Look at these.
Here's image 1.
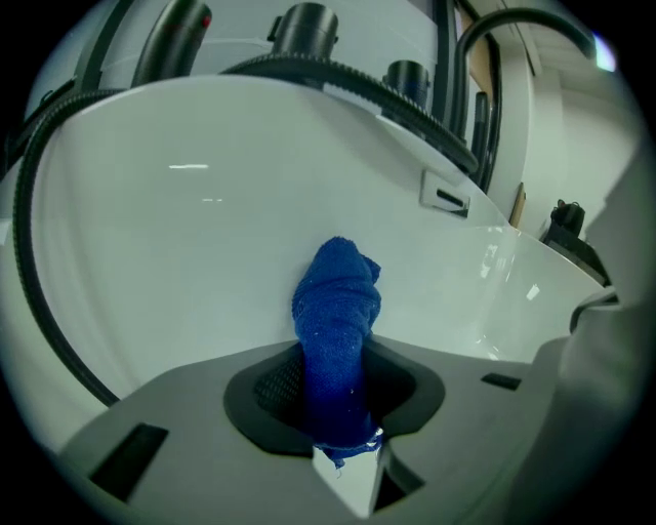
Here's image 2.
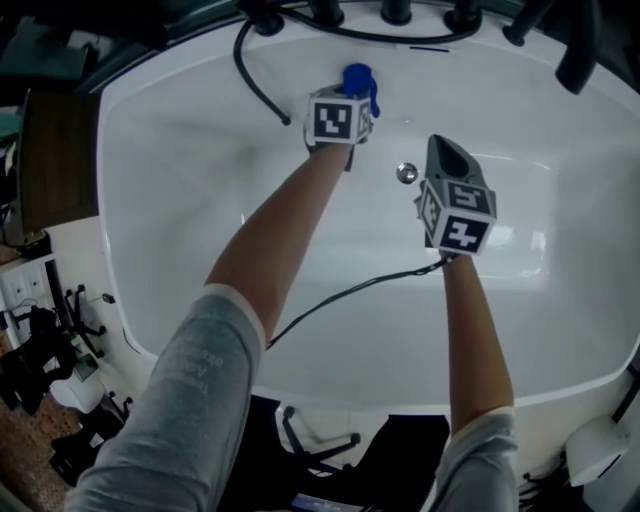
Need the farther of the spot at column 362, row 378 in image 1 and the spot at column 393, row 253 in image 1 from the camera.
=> the spot at column 393, row 253 in image 1
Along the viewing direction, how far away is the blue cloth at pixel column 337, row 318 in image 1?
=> 9 cm
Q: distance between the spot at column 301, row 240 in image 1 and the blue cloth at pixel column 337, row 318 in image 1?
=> 5 cm
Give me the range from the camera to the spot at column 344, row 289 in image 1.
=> 9 cm
